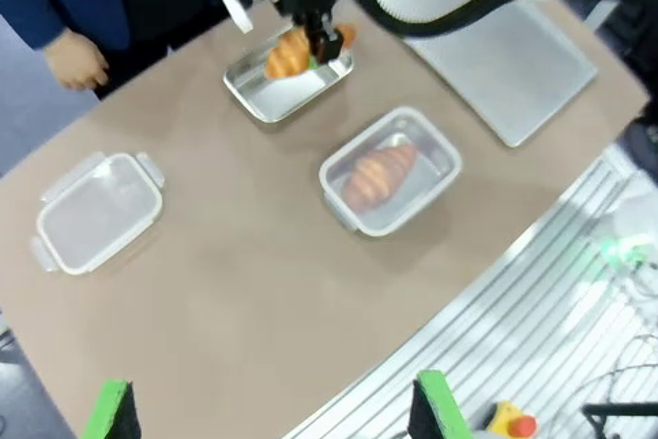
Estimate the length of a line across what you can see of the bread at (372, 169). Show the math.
True size ≈ 7.0 cm
Opposite edges: (359, 160), (397, 188)
Size in the image = √((397 - 359)² + (188 - 160)²) = 47 px
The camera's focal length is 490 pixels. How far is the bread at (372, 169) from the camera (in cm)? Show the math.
Distance from the camera = focal length · true size / size in the image = 490 · 7.0 / 47 = 73.0 cm
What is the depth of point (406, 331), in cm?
67.5
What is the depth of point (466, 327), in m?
0.809
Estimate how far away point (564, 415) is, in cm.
76.4
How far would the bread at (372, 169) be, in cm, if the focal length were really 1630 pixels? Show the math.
Distance from the camera = focal length · true size / size in the image = 1630 · 7.0 / 47 = 242.8 cm
